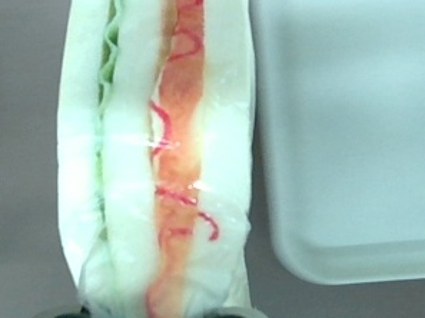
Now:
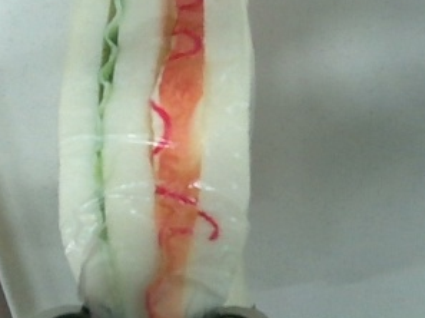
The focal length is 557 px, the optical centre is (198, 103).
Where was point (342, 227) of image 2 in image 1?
out of view
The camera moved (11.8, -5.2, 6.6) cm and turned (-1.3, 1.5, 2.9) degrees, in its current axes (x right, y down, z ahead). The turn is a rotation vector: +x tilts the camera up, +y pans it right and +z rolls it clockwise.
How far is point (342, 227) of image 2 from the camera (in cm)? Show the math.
Match in image 1: out of view, so can't triangulate
Depth ≈ 23.6 cm
